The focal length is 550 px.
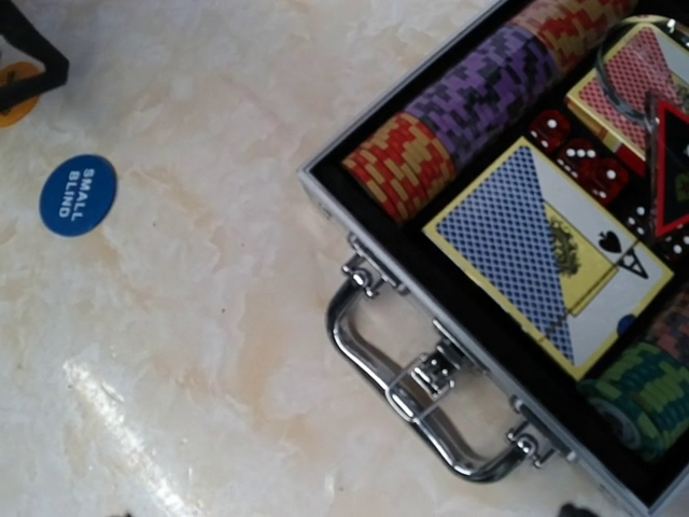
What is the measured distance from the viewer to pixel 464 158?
231mm

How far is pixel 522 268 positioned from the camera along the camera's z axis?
0.220m

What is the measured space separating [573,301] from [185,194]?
195mm

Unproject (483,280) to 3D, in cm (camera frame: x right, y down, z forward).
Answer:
(5.9, 0.9, 22.1)

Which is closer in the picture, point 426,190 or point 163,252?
point 426,190

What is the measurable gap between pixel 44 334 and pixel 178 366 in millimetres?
81

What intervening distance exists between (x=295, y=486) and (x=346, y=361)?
60 mm

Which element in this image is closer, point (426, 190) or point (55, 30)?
point (426, 190)

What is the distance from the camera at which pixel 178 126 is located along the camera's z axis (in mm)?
294

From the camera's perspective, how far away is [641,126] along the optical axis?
0.753ft

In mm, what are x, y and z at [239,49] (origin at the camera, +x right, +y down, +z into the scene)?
(-58, -121, 304)

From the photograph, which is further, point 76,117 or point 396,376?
point 76,117

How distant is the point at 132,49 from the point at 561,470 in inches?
12.97

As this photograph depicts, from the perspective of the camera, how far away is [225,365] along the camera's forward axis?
9.94 inches

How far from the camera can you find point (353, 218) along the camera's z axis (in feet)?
0.752

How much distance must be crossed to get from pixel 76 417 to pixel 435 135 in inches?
8.59

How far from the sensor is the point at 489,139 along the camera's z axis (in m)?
0.235

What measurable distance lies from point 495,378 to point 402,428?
0.050 m

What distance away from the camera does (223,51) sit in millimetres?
305

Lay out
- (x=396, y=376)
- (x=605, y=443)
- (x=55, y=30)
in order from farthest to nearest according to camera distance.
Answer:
(x=55, y=30), (x=396, y=376), (x=605, y=443)

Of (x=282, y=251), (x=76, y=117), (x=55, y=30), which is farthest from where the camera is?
(x=55, y=30)

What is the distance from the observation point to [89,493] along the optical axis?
24.3 centimetres

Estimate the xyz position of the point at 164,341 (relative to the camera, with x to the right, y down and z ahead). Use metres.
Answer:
(-0.085, 0.041, 0.260)
